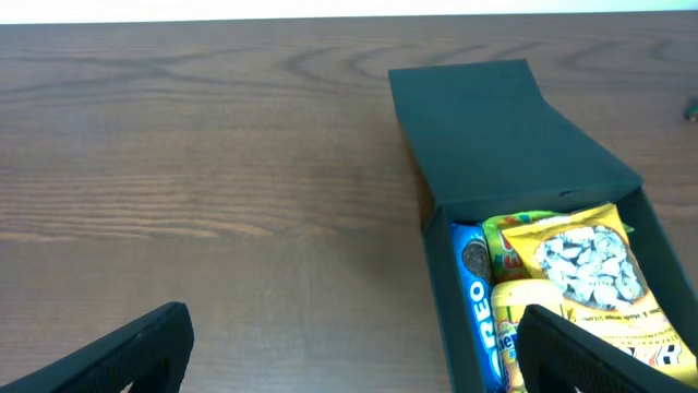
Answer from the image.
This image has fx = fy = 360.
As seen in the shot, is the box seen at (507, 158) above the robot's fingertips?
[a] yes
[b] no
[a] yes
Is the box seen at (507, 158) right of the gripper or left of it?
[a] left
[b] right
[b] right
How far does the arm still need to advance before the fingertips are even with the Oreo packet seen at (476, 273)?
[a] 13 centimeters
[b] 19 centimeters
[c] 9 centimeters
[b] 19 centimeters
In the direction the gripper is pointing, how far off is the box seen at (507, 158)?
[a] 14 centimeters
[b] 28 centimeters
[b] 28 centimeters
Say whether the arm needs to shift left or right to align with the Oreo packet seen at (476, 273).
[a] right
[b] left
[a] right
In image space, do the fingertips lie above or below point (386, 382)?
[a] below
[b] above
[b] above
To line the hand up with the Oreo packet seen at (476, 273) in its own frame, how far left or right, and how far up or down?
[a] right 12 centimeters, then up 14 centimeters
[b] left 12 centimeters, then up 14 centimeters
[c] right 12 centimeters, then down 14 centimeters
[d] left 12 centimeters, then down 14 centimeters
[c] right 12 centimeters, then down 14 centimeters
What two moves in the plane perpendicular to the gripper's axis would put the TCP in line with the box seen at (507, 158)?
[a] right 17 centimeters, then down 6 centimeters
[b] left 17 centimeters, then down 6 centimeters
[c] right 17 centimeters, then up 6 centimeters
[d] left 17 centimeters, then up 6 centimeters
[a] right 17 centimeters, then down 6 centimeters
